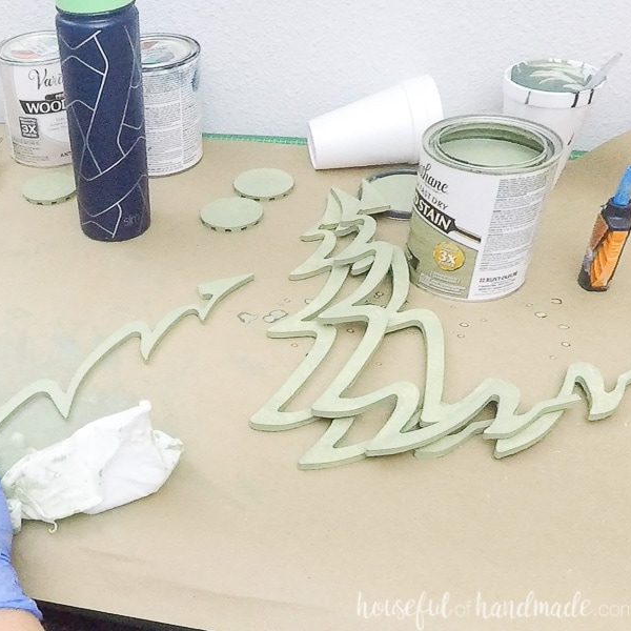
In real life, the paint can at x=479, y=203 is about 0.14 m long.
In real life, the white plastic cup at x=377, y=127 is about 0.13 m long.
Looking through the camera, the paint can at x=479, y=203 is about 0.72 m away.
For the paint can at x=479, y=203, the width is 0.09 m.
